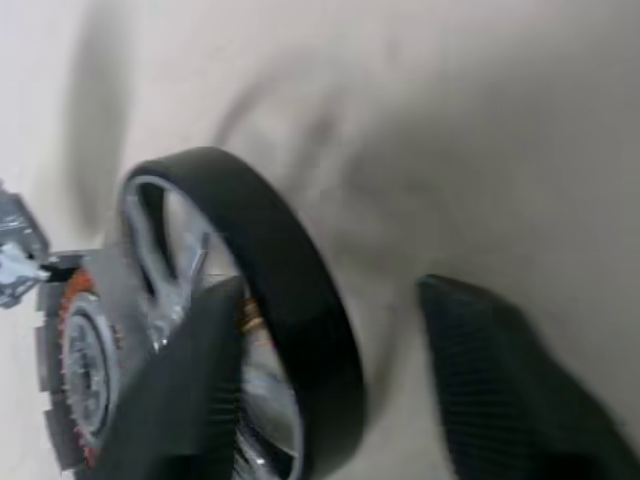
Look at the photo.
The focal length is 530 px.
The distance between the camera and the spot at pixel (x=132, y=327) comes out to 14.3cm.
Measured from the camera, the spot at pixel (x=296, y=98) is 12.4cm away.
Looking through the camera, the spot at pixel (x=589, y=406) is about 6.9cm away.
